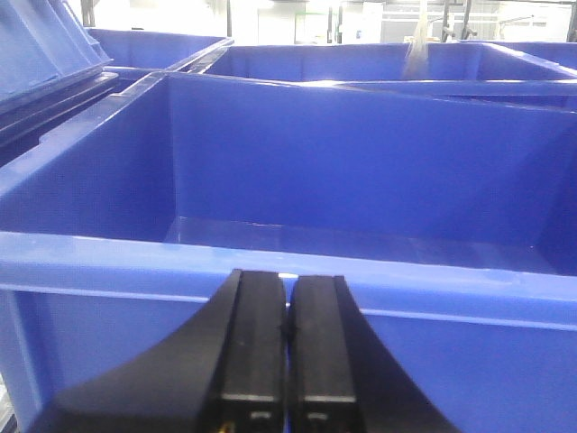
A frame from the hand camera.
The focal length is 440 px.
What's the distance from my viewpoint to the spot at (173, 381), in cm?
The spot at (173, 381) lies at roughly 6.7 cm from the camera.
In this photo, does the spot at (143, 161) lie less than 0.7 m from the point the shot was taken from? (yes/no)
Yes.
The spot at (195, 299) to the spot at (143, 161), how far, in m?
The actual distance between the spot at (195, 299) and the spot at (143, 161) is close to 0.266 m.
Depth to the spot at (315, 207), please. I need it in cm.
The depth of the spot at (315, 207) is 52.7 cm.
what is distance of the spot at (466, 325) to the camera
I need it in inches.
The spot at (466, 325) appears at a camera distance of 6.7 in.
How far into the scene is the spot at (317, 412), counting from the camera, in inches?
From the lens, the spot at (317, 412) is about 2.8 in away.
